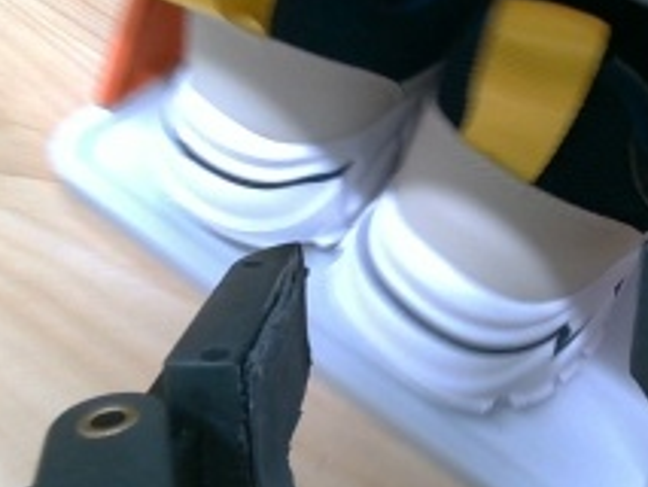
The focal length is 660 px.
Work out how far the surface at x=232, y=372 is from the camera's viewpoint.
7.0cm
Given the surface at x=147, y=28 and the surface at x=442, y=369, return the one closer to the camera.
the surface at x=442, y=369
Please verify whether the lens is less than 10cm from the surface at x=324, y=403. Reply YES or NO.
NO
Is the surface at x=89, y=159 at a shallower depth than the surface at x=229, y=168? Reply YES or NO.
NO
Is the surface at x=518, y=178 less than 30cm out from the lens? Reply YES or NO.
YES
